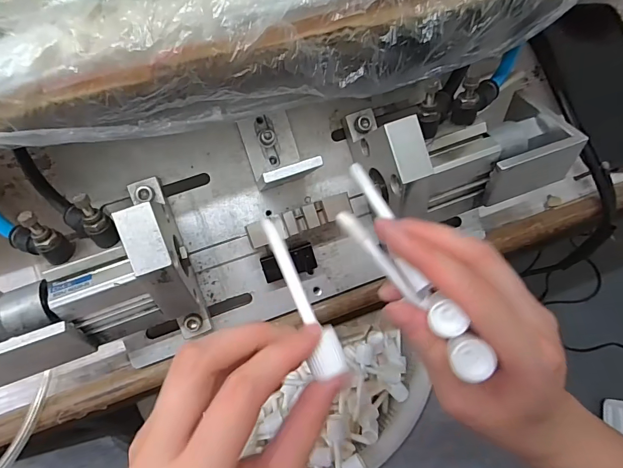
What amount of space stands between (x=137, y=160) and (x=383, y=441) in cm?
38.9

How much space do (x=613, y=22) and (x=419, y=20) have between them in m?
0.32

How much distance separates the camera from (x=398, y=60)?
0.666ft

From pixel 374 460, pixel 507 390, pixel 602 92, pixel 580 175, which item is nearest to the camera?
pixel 507 390

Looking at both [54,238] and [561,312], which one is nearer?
[54,238]

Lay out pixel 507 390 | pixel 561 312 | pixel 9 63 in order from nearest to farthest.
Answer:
1. pixel 9 63
2. pixel 507 390
3. pixel 561 312

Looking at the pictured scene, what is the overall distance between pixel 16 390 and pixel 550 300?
4.266ft

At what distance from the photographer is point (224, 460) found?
0.14 meters

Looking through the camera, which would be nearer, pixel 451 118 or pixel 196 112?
pixel 196 112

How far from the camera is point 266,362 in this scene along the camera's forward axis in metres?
0.16

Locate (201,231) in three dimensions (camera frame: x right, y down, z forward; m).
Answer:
(-0.079, -0.002, 0.272)

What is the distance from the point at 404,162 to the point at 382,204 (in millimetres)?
28

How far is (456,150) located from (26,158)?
0.27 m

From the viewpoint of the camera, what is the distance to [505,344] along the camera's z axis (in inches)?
6.97

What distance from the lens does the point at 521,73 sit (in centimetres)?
38.0

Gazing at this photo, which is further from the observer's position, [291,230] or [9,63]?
[291,230]

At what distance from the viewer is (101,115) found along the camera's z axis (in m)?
0.18

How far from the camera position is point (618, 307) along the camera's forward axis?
1.12 meters

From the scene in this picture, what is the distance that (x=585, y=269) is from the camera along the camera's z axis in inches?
45.42

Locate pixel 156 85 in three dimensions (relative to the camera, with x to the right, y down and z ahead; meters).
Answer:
(-0.071, -0.068, 0.174)

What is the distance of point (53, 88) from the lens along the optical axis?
0.542ft

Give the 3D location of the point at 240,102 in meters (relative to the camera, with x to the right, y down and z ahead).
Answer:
(-0.040, -0.073, 0.215)

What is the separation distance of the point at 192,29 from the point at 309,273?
178 millimetres
